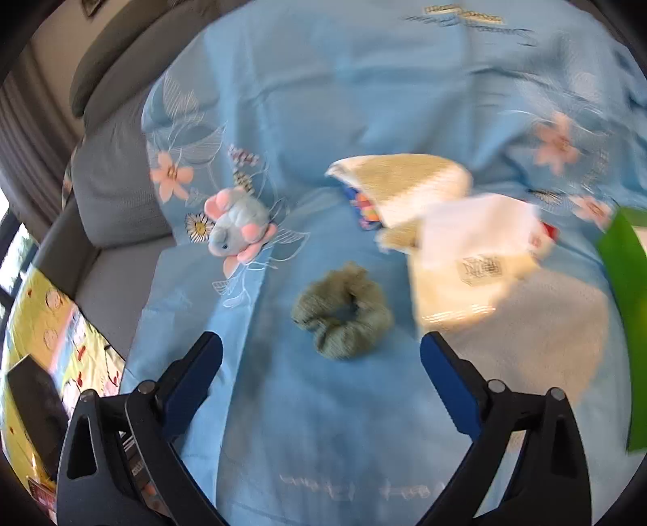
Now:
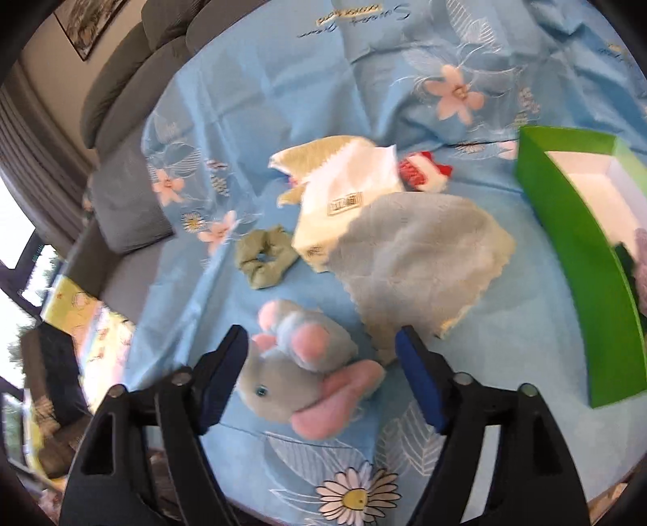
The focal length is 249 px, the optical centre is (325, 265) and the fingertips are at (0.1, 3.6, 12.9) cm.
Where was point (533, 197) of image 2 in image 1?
[613, 274]
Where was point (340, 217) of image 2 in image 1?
[479, 288]
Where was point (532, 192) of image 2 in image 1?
[613, 269]
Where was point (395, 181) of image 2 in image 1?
[528, 247]
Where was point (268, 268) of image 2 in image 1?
[356, 333]
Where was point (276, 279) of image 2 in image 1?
[367, 350]
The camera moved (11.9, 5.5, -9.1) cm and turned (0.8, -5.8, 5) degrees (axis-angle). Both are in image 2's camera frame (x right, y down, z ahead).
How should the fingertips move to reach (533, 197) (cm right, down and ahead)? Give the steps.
In image 1: (613, 274)
Lens distortion: too large to triangulate
Estimated depth ≈ 18.7 cm
Right of the camera ≈ 22.1 cm
Down from the camera ≈ -7.2 cm
From the fingertips = (right, down, depth) - fingertips = (22.1, -7.2, 18.7) - (0.1, 3.6, 12.9) = (22.0, -10.8, 5.8) cm
Between the fingers? no
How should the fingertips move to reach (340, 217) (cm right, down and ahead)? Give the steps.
In image 1: (479, 288)
Lens distortion: too large to triangulate
Estimated depth ≈ 23.8 cm
Right of the camera = (x - centre x) * depth / focal length = (340 - 325) * 23.8 / 249 = 1.4 cm
Down from the camera = (y - centre y) * depth / focal length = (217 - 265) * 23.8 / 249 = -4.6 cm
From the fingertips = (right, down, depth) - fingertips = (1.4, -4.6, 23.8) - (0.1, 3.6, 12.9) = (1.3, -8.2, 10.9) cm
Between the fingers? no
